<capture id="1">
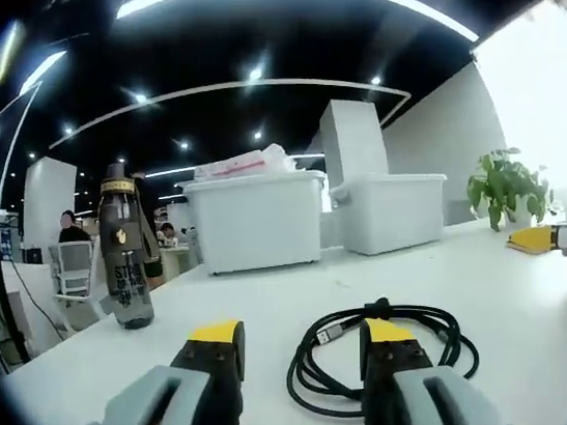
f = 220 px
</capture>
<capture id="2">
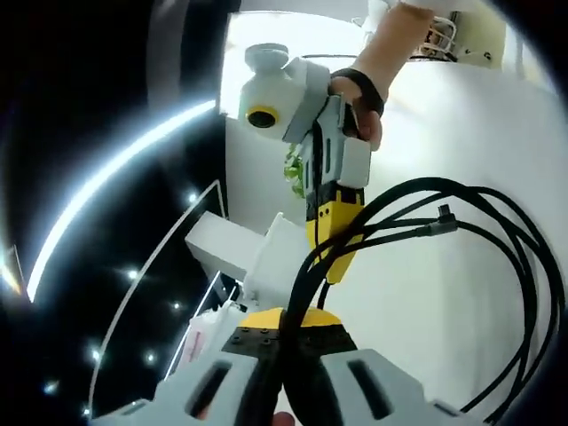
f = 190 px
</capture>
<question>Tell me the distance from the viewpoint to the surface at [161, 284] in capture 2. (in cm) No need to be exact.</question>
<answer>279 centimetres</answer>
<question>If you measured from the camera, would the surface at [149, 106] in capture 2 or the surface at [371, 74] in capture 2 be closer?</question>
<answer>the surface at [371, 74] in capture 2</answer>
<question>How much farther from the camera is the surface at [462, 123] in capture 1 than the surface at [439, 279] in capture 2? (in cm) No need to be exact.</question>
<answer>185 centimetres</answer>
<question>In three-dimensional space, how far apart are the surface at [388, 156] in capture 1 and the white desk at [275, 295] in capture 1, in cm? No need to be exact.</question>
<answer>443 centimetres</answer>
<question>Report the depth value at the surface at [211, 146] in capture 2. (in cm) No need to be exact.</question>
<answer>297 centimetres</answer>
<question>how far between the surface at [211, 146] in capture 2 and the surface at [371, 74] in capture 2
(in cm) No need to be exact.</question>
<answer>337 centimetres</answer>
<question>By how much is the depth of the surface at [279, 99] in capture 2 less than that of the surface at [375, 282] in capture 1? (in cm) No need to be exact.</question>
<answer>24 centimetres</answer>
